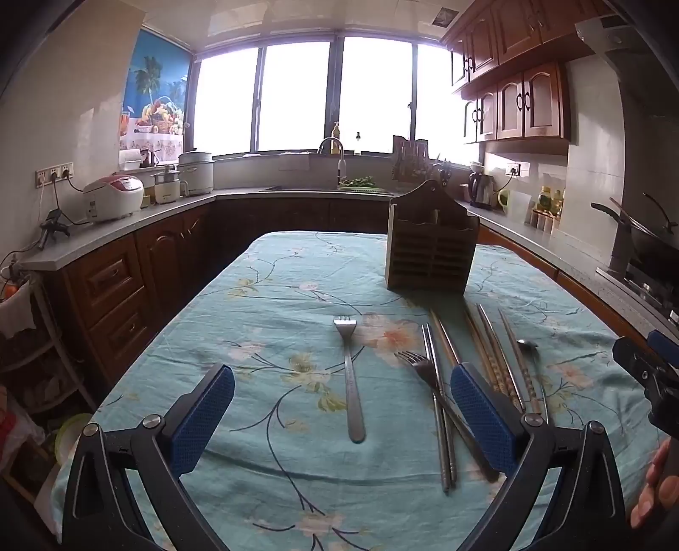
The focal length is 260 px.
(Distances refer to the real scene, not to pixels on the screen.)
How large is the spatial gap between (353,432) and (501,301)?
0.358 metres

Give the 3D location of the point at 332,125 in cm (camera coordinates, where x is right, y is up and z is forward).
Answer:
(-7.4, 132.9, 181.5)

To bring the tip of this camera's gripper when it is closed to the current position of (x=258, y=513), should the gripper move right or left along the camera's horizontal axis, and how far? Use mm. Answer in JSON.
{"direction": "left", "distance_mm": 54}

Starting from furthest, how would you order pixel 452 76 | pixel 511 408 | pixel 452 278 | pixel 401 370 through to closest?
pixel 452 76 > pixel 452 278 > pixel 401 370 > pixel 511 408

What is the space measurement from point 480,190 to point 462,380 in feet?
5.639

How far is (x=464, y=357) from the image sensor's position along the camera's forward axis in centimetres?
27.5

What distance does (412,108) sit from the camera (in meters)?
1.602

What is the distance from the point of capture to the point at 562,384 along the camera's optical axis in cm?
20.3

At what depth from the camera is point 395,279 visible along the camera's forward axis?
450 mm

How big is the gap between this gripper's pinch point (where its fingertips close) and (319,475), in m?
0.099

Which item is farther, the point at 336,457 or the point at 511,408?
the point at 336,457

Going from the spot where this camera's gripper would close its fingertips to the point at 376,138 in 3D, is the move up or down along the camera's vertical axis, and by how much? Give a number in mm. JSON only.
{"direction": "up", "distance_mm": 1208}

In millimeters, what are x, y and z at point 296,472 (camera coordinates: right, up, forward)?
(-32, -128, 158)

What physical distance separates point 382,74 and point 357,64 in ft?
0.786

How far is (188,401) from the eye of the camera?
7.5 cm

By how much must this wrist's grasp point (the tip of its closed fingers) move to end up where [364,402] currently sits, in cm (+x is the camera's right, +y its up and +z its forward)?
(2.1, -6.4, 9.5)

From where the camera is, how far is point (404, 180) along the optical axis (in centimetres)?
174.5

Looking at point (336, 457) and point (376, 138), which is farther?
point (376, 138)

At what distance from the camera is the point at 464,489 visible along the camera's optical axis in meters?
0.133

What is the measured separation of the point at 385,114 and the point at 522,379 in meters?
2.067

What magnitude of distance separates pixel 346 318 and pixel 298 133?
6.865 ft

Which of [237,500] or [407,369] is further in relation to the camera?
[407,369]

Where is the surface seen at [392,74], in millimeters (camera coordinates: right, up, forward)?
(401, 1707, 1538)

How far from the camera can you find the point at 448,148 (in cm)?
164.7

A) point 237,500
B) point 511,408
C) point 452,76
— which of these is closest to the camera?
point 511,408

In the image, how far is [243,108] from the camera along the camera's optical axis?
1750mm

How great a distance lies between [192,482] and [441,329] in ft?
1.062
